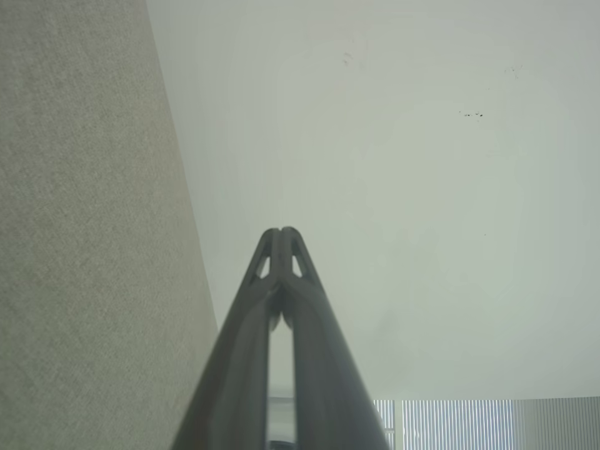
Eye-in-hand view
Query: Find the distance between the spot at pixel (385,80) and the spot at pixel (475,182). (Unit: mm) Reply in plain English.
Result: About 316 millimetres apart.
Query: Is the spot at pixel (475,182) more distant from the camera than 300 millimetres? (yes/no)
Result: yes
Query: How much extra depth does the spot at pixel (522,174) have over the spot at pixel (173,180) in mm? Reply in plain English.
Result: I'd say 313 millimetres.
